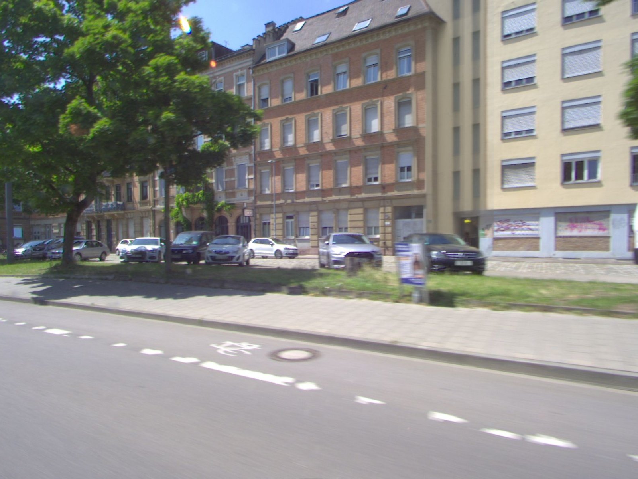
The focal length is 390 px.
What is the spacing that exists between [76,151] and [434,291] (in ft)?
45.7

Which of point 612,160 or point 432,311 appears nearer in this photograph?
point 432,311

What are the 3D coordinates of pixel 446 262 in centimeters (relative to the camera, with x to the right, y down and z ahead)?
(373, 65, 1159)

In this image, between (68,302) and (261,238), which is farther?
(261,238)

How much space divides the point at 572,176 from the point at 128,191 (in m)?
40.1

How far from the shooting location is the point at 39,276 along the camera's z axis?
16.0 metres

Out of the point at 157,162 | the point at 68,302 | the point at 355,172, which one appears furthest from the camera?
the point at 355,172

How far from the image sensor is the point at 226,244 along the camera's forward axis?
59.5ft

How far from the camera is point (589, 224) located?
21.1 meters

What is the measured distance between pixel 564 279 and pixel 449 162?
13.9m

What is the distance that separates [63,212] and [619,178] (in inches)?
1062

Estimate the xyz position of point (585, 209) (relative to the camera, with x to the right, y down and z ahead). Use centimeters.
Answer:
(1416, -154, 2118)

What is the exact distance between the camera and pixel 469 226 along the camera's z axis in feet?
79.8

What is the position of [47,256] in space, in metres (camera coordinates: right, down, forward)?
(-16.37, 1.01, 23.21)

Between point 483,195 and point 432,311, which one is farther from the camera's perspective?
point 483,195

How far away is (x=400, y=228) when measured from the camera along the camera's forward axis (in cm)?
2660

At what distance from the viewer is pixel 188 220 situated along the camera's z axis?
119ft

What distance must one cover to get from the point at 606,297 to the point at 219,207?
99.0ft

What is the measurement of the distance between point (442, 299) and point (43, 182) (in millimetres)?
16832

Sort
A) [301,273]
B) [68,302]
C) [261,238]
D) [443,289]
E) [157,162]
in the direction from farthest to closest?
[261,238] → [157,162] → [301,273] → [68,302] → [443,289]

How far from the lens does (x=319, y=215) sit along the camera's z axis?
97.0 feet

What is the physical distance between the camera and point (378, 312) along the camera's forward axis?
24.9ft

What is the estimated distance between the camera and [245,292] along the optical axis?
413 inches
